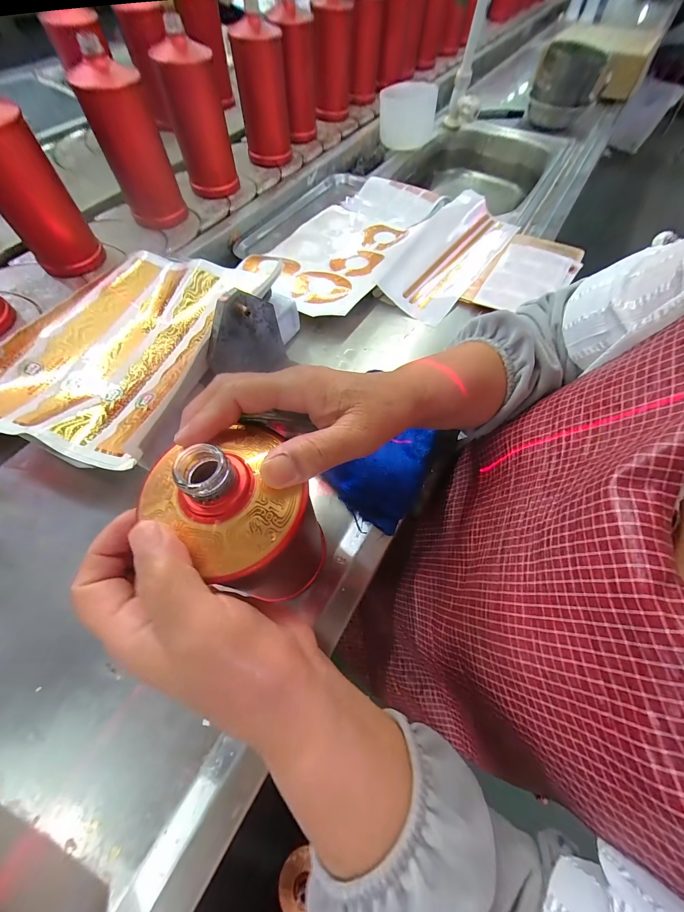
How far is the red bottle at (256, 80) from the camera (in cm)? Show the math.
Edge pixels: (250, 12), (278, 168)
True span ≈ 29.9 cm
Span in pixels = √((278 − 250)² + (168 − 12)²) = 158 px
Focal length ≈ 310 px
Depth = focal length × true span ÷ span in pixels = 310 × 29.9 ÷ 158 = 58.7 cm
